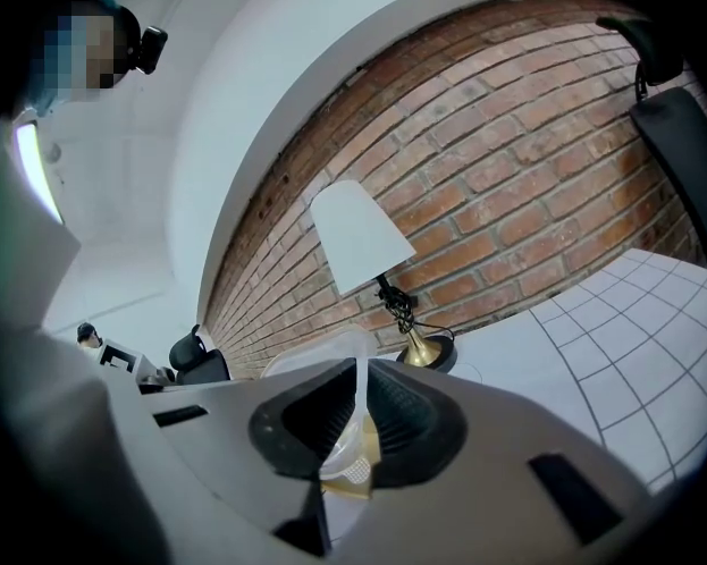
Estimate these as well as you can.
Q1. camera distance: the point at column 309, row 163 less than the point at column 207, row 317?
Options: Yes | No
A1. Yes

Q2. How far into the scene is the point at column 491, row 280, counting from the camera?
Options: 19.4 centimetres | 29.7 centimetres
A2. 29.7 centimetres

Q3. Please report the distance between the lens and the point at column 247, row 162.
Options: 19.3 centimetres | 40.3 centimetres
A3. 40.3 centimetres

Q4. distance camera the point at column 305, row 175
Options: 45.6 centimetres | 30.0 centimetres | 13.0 centimetres | 19.8 centimetres
A4. 45.6 centimetres

Q5. How far is it from the point at column 247, row 162 over to the point at column 305, row 175?
Options: 28.4 centimetres | 18.3 centimetres | 44.3 centimetres
A5. 18.3 centimetres

Q6. Could you tell me how far apart the point at column 491, row 280 and the point at column 434, row 297 really are?
Options: 5.5 centimetres | 3.6 centimetres | 13.2 centimetres | 8.5 centimetres
A6. 13.2 centimetres

Q7. Looking at this photo, what's the depth of the point at column 434, row 297?
Options: 154.7 centimetres | 59.8 centimetres | 96.1 centimetres | 37.1 centimetres
A7. 37.1 centimetres

